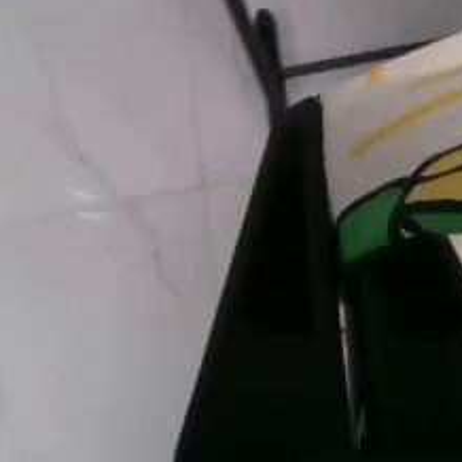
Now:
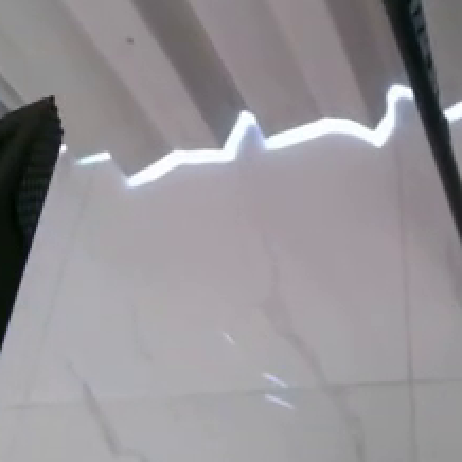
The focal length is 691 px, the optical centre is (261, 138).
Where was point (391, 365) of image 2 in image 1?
[182, 174]
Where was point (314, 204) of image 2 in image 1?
[90, 15]
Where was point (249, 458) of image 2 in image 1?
[45, 283]
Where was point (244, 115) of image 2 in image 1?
out of view
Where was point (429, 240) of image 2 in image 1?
[214, 45]
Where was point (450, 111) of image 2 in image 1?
out of view
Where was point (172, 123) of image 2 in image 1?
out of view
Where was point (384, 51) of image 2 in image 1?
out of view
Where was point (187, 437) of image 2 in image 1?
out of view
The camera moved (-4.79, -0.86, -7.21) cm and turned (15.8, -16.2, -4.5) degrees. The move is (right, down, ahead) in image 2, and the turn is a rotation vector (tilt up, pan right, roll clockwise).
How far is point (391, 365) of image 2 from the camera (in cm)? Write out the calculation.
In image 1: (182, 174)
Lens distortion: small
With the camera's turn undone = (182, 174) rotated by (-15.8, 16.2, 4.5) degrees = (370, 376)
Disparity in x = 370 - 391 = -21 px
Pixels from centre = 370 - 261 = 109 px
Depth = (focal length * move right - pixels from centre * move ahead) / disparity = (691 * (-4.79) - 109 * (-7.21)) / (-21) = (-3309.89 - (-785.89)) / (-21) = -2524 / (-21) = 120.2 cm
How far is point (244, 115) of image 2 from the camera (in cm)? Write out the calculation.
In image 1: out of view, so can't triangulate
Estimated depth ≈ 156.8 cm
